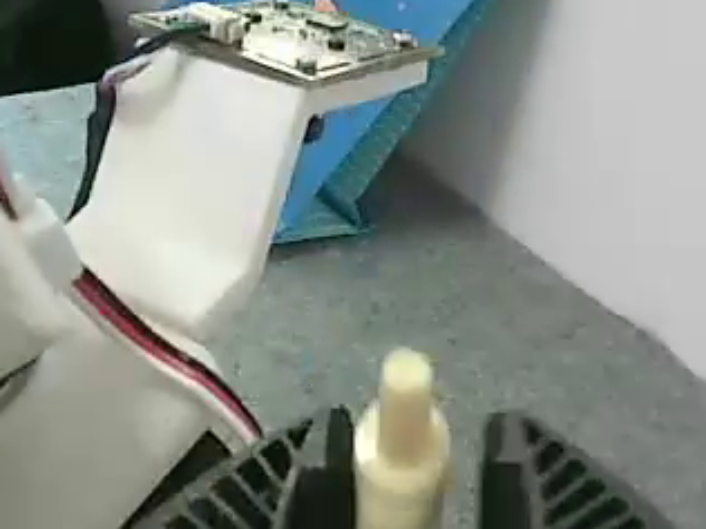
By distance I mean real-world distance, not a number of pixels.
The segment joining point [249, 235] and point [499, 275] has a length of 16 inches.
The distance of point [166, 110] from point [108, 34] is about 27 inches.
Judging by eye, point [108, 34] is 33 inches from the camera.
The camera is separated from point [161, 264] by 7 inches.
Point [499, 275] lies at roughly 22 inches from the camera.
